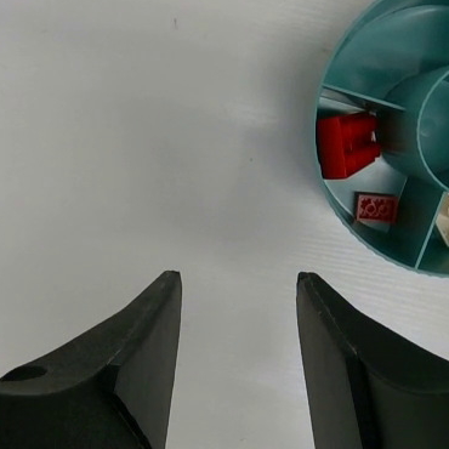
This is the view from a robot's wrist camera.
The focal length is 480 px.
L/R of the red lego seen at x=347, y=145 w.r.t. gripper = right
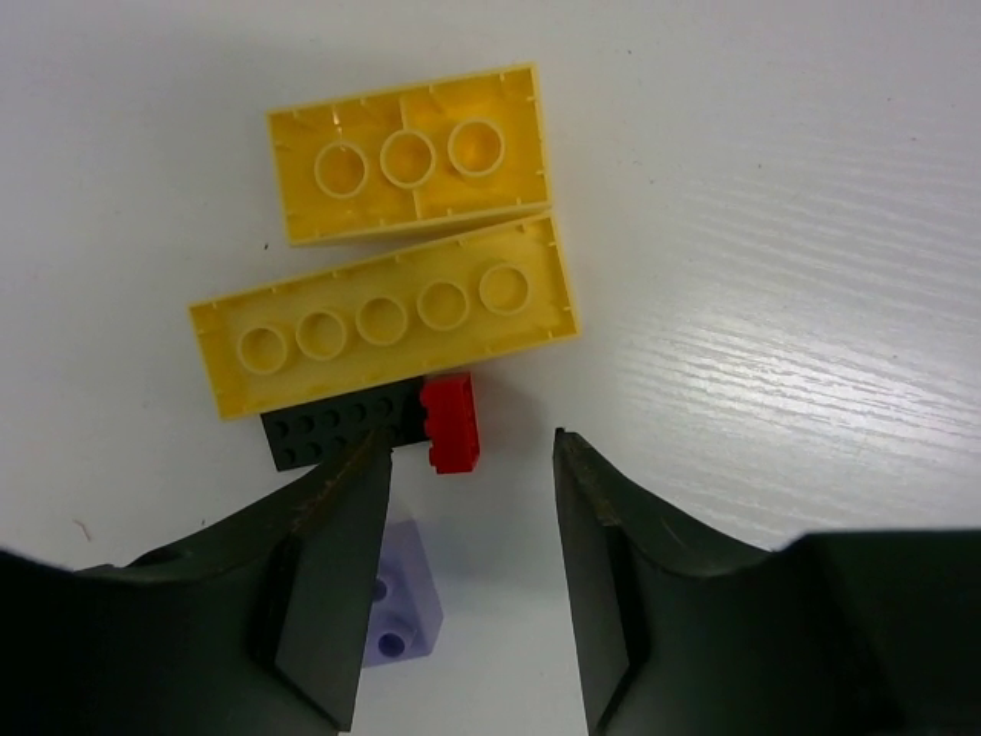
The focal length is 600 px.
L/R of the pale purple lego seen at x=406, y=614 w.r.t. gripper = left
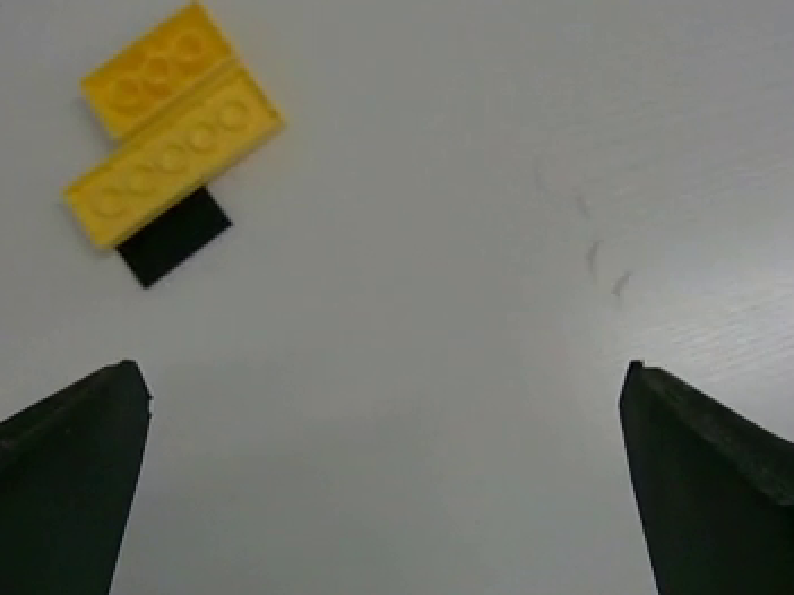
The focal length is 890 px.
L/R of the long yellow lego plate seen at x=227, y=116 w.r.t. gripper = left
